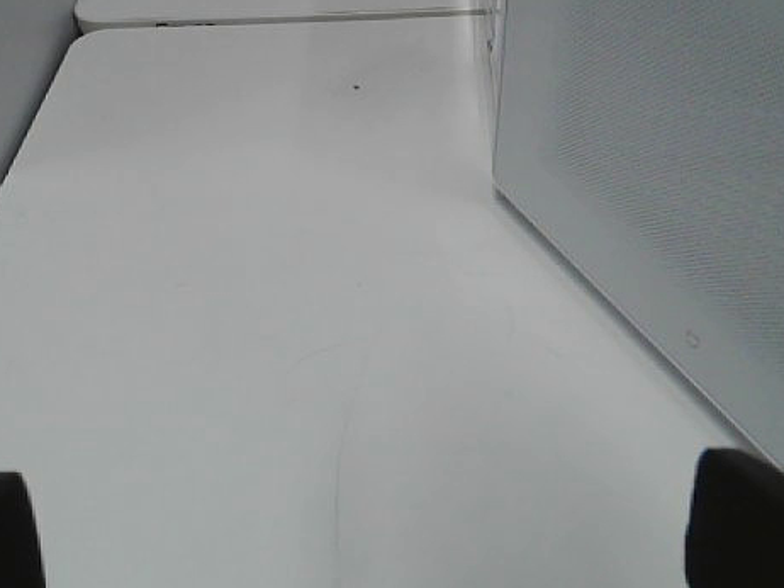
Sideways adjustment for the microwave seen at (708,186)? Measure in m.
right 0.150 metres

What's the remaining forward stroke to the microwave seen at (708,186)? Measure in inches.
10.0 inches

